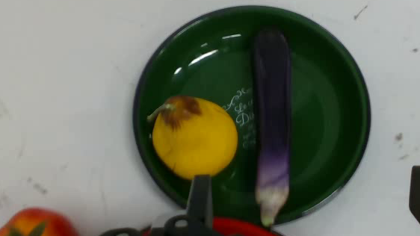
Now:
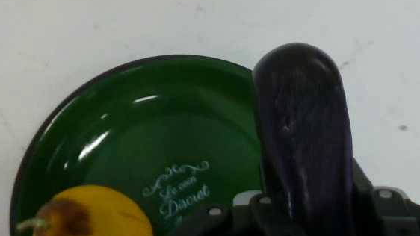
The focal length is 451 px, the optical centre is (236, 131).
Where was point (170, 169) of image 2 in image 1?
[240, 91]
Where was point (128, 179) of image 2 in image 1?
[209, 101]
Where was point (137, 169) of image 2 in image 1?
[216, 93]
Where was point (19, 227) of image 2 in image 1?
[148, 118]
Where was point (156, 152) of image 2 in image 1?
[228, 80]
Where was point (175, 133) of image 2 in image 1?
[241, 66]
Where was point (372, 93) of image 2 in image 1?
[388, 27]
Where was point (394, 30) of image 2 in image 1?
out of view
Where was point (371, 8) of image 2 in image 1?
out of view
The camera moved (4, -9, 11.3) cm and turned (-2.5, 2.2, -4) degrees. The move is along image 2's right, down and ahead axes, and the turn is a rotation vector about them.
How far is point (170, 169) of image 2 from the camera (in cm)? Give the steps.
In image 1: (240, 91)
Lens distortion: small
Corrected for the turn = (240, 91) rotated by (2.5, -2.2, 4) degrees = (226, 71)
Disparity in y = 71 - 169 = -98 px
Pixels from centre = 71 - 131 = -60 px
Depth = (focal length * move down - pixels from centre * move ahead) / disparity = (451 * (-9) - (-60) * 11.3) / (-98) = (-4059 - (-678)) / (-98) = -3381 / (-98) = 34.5 cm
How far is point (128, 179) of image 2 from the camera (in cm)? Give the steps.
In image 1: (209, 101)
Lens distortion: small
Corrected for the turn = (209, 101) rotated by (2.5, -2.2, 4) degrees = (194, 79)
Disparity in y = 79 - 179 = -100 px
Pixels from centre = 79 - 131 = -52 px
Depth = (focal length * move down - pixels from centre * move ahead) / disparity = (451 * (-9) - (-52) * 11.3) / (-100) = (-4059 - (-587.6)) / (-100) = -3471.4 / (-100) = 34.7 cm
